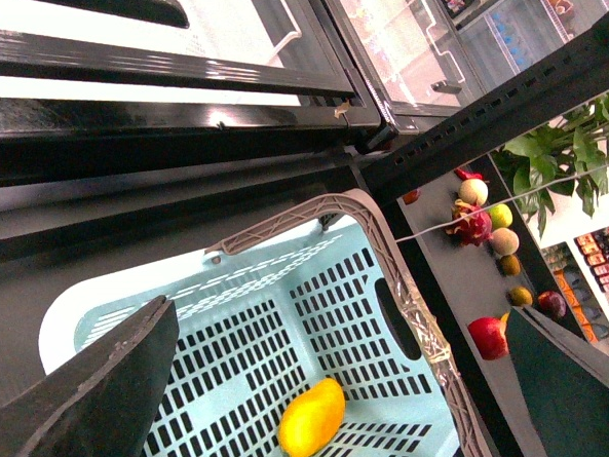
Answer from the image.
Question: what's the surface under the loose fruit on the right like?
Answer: It's a flat, dark grey surface.

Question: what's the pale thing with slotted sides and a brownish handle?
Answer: a plastic basket

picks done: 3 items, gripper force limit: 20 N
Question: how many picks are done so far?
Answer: 3 items have been picked so far.

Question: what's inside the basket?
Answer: A yellow-orange, oval fruit-like item is in the basket.

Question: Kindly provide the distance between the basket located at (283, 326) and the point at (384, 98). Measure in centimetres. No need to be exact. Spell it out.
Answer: forty-six centimetres

